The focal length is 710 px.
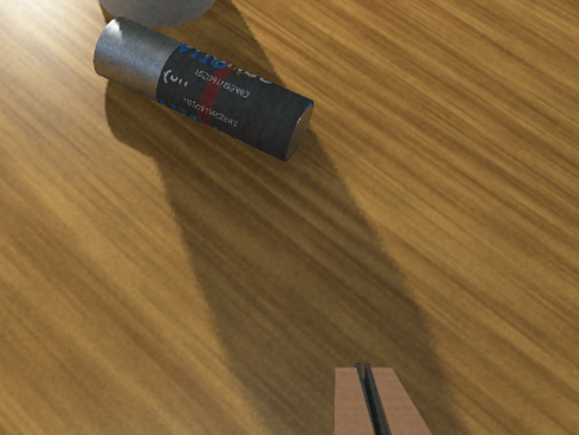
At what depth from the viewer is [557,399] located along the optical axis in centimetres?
19.6

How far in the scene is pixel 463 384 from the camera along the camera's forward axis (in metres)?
0.20

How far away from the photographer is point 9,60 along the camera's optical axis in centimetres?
23.5

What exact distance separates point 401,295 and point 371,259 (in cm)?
1.4

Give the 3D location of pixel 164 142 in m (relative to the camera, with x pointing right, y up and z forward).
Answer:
(-0.040, 0.024, 0.225)

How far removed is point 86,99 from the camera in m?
0.23

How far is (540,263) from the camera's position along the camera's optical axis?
0.22 meters

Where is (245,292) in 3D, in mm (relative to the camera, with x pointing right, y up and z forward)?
(-13, -21, 201)

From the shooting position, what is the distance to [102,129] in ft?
0.74

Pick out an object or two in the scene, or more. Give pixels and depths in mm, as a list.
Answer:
- battery (203,88): 214 mm

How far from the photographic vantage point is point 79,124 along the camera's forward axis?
0.737ft

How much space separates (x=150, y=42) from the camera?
21.9 cm
